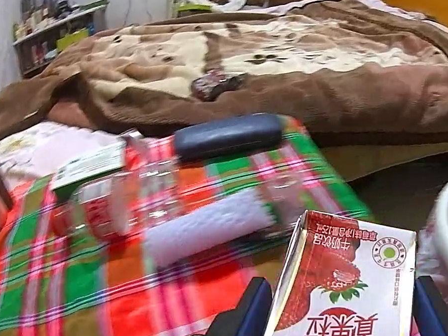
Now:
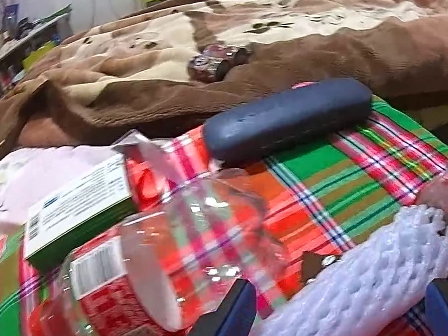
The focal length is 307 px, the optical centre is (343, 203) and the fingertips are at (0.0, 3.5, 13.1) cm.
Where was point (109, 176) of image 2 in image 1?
[114, 152]
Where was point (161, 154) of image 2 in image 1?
[146, 147]
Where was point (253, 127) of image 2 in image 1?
[203, 138]
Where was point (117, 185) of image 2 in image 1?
[117, 159]
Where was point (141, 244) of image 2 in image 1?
[120, 183]
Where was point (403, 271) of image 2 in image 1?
[224, 216]
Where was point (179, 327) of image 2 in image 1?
[127, 233]
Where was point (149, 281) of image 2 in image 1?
[117, 202]
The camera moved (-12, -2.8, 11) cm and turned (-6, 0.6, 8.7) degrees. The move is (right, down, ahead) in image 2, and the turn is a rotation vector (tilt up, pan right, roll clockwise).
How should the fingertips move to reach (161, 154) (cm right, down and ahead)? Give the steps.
Same point in image 1: (146, 147)
Lens distortion: too large to triangulate
Depth ≈ 19.1 cm
Right of the camera ≈ -13.2 cm
Down from the camera ≈ -3.6 cm
From the fingertips = (right, down, depth) − fingertips = (-13.2, -3.6, 19.1) − (0.0, 3.5, 13.1) = (-13.2, -7.1, 6.0) cm
Between the fingers? no
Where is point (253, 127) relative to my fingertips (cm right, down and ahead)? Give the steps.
Same point in image 1: (203, 138)
Lens distortion: too large to triangulate
Depth ≈ 21.5 cm
Right of the camera ≈ -6.7 cm
Down from the camera ≈ -5.7 cm
From the fingertips = (right, down, depth) − fingertips = (-6.7, -5.7, 21.5) − (0.0, 3.5, 13.1) = (-6.7, -9.2, 8.4) cm
Between the fingers? no
